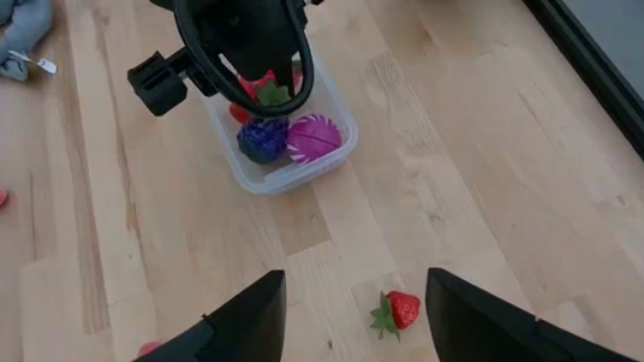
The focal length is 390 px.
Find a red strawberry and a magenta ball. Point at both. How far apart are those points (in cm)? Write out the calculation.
Red strawberry: pixel (397, 313), depth ≈ 32.3 cm
Magenta ball: pixel (314, 138), depth ≈ 36.7 cm
Difference in the image plane ≈ 16.8 cm
Depth difference = 36.7 - 32.3 = 4.4 cm
Total distance = sqrt(difference in the image plane^2 + depth difference^2) = sqrt(16.8^2 + 4.4^2) = 17.4 cm
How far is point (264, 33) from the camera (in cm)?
25.3
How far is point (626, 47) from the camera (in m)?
1.329
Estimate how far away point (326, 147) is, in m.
0.370
